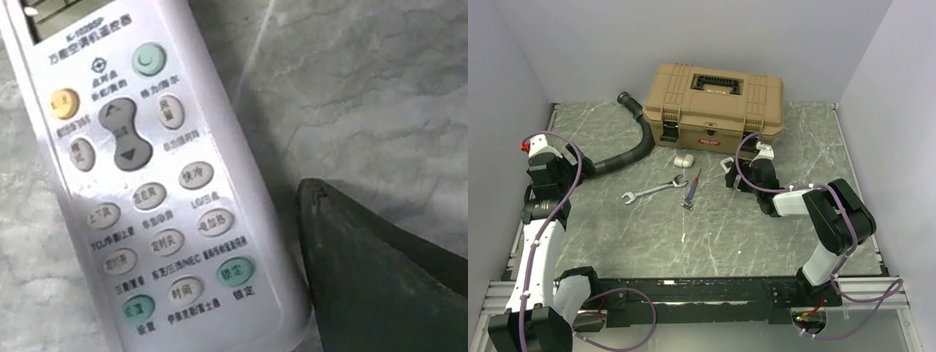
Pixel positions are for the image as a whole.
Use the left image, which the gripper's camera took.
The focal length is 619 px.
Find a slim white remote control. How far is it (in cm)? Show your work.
Pixel: (137, 117)
Edge pixels: (44, 158), (227, 93)
Apparent span = sqrt((227 - 44)^2 + (158 - 93)^2) = 194 px
Actual span ≈ 4.9 cm
Distance = focal length * actual span / apparent span = 619 * 4.9 / 194 = 15.6 cm
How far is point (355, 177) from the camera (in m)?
0.150
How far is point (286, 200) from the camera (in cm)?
15.6
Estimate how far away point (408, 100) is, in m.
0.148
